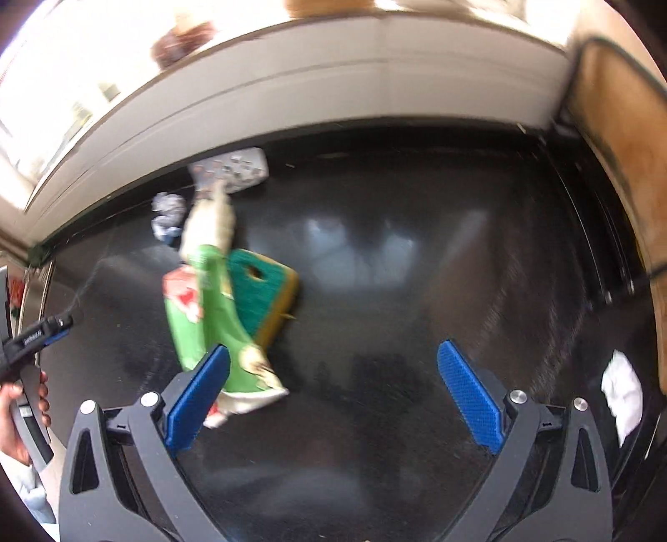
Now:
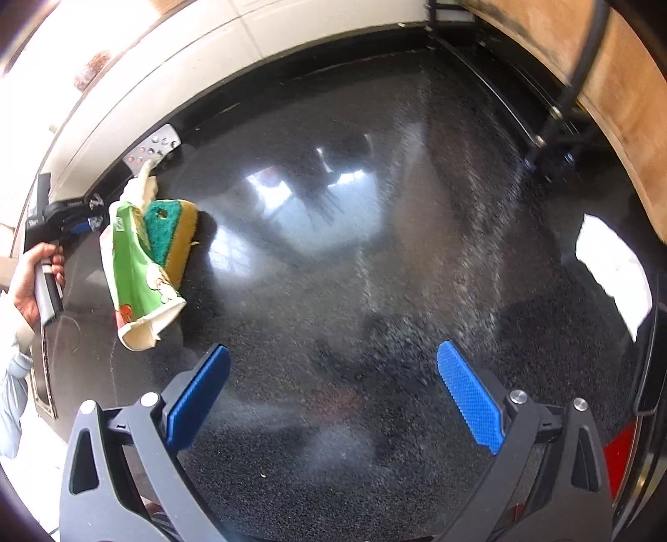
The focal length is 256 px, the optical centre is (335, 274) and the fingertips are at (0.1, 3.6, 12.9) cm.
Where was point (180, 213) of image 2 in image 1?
[281, 283]
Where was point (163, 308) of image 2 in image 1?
[258, 394]
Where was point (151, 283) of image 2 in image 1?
[244, 364]
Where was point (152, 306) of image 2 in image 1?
[241, 387]
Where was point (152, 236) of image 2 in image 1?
[237, 296]
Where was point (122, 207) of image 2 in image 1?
[209, 257]
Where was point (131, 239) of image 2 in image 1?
[221, 303]
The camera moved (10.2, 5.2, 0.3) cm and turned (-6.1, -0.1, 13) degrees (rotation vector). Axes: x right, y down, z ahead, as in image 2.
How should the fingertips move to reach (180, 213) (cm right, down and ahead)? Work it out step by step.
In image 1: (281, 283)
Lens distortion: too large to triangulate
Depth: about 20.3 cm
Right of the camera: about -14.5 cm
Down from the camera: about -5.7 cm
From the fingertips = (right, down, depth) - fingertips = (-14.5, -5.7, 20.3) - (0.1, 3.6, 12.9) = (-14.6, -9.3, 7.4) cm
Between the fingers? no
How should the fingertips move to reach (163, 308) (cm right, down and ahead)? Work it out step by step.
In image 1: (258, 394)
Lens distortion: too large to triangulate
Depth: about 17.1 cm
Right of the camera: about -13.9 cm
Down from the camera: about 2.7 cm
From the fingertips = (right, down, depth) - fingertips = (-13.9, 2.7, 17.1) - (0.1, 3.6, 12.9) = (-14.0, -0.9, 4.2) cm
Between the fingers? no
